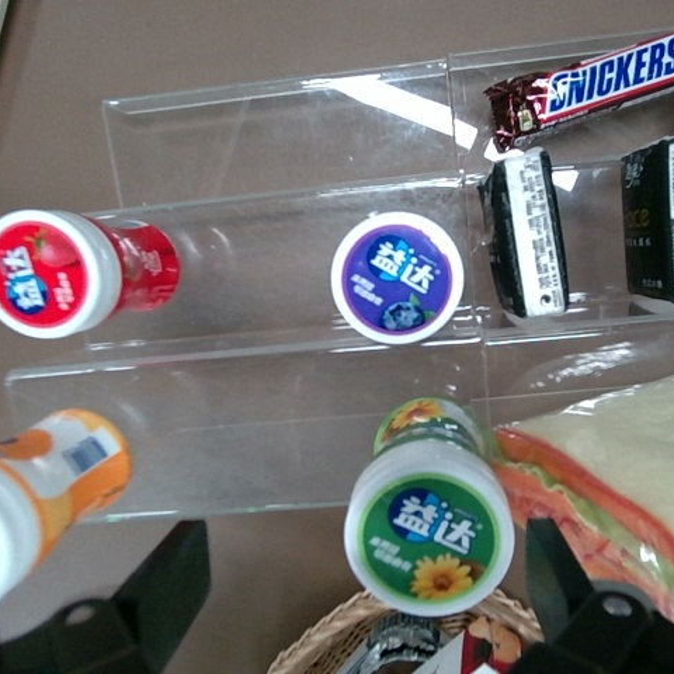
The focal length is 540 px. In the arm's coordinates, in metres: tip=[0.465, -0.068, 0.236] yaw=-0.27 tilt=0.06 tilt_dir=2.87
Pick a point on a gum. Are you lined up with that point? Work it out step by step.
Gum: pixel (428, 525)
Where the gripper would land: (378, 499)
Offset right in the image ≈ 0.016 m
Offset up in the image ≈ -0.009 m
Image right, in the arm's axes = (cos(yaw), sin(yaw)) = (cos(-0.27), sin(-0.27)) = (0.964, -0.267)
Image up, in the arm's axes = (-sin(yaw), cos(yaw)) = (0.267, 0.964)
Move = offset right × image right + offset up × image up = 0.016 × (0.964, -0.267) + (-0.009) × (0.267, 0.964) = (0.013, -0.013) m
New position = tip + move = (0.465, -0.068) + (0.013, -0.013) = (0.478, -0.081) m
Distance to move = √(0.013² + (-0.013)²) = 0.018 m
Lined up (within 0.02 m)? 0.018 < 0.02, so yes
